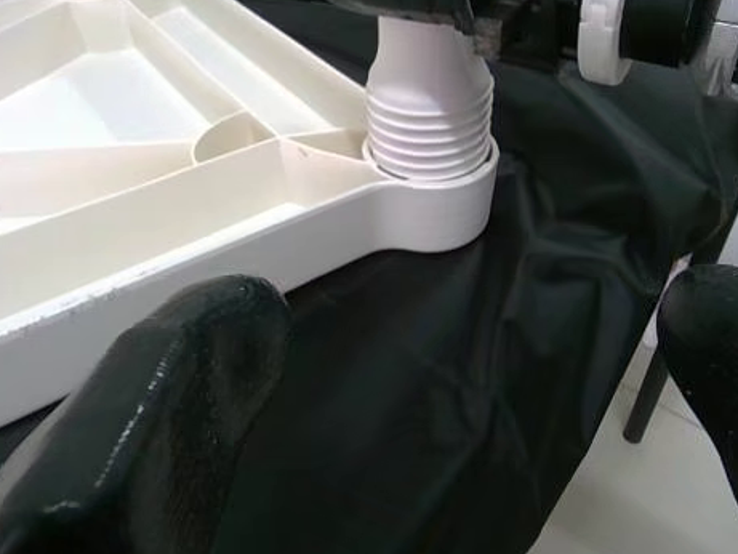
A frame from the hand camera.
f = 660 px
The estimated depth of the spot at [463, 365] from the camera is 19.9 centimetres.
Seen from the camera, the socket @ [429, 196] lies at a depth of 21.9 centimetres.
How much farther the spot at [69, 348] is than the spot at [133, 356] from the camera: 10.2 centimetres.
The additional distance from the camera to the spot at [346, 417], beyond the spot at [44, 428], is 12.3 centimetres.
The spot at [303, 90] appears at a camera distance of 28.8 centimetres.
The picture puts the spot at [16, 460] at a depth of 6.3 centimetres.
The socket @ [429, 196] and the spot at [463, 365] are 5.8 centimetres apart.
